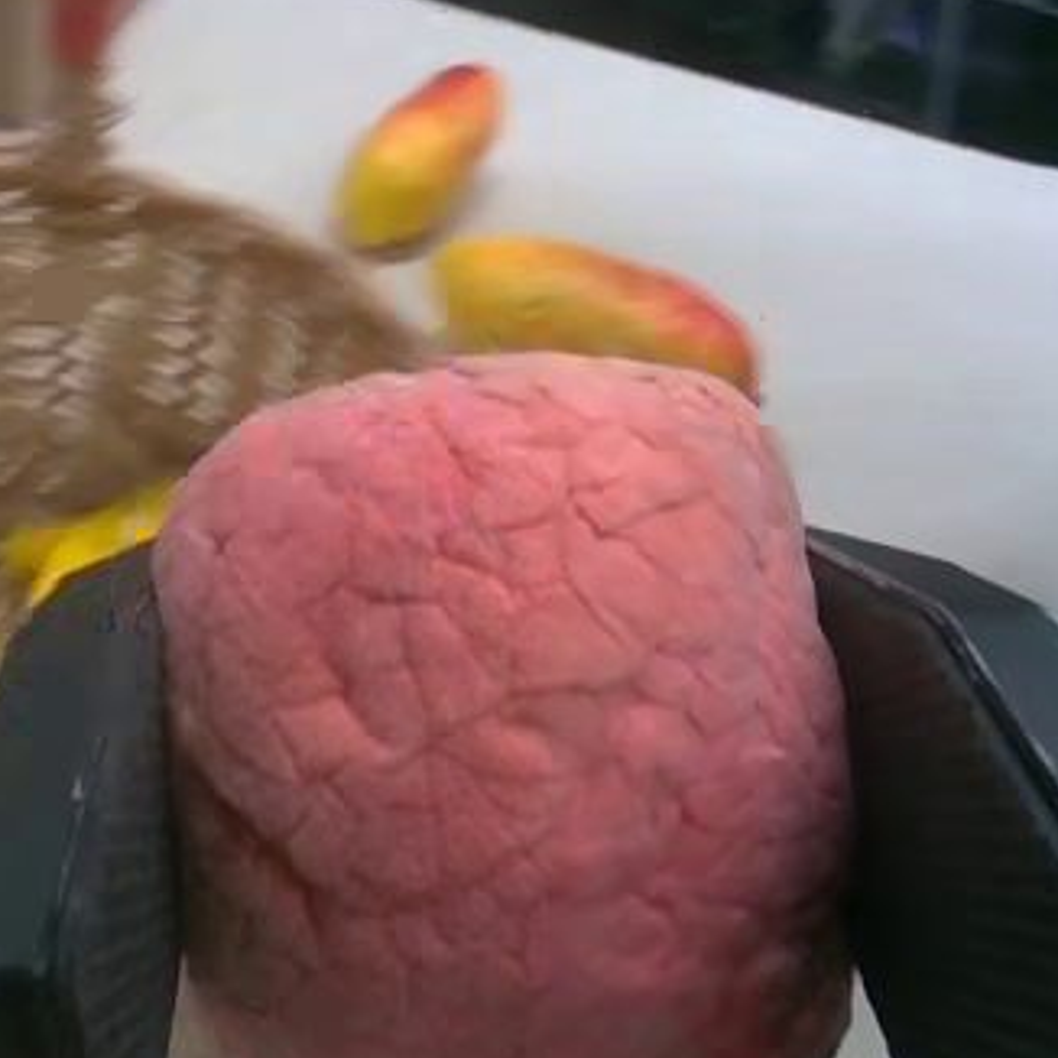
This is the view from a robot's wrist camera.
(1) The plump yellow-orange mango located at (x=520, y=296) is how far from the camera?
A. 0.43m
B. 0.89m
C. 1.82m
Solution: A. 0.43m
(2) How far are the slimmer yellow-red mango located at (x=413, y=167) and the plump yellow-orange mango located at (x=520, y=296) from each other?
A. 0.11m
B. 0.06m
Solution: A. 0.11m
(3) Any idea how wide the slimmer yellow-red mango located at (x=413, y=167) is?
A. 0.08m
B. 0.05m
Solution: B. 0.05m
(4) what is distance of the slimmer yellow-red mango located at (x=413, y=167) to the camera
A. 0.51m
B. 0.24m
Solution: A. 0.51m
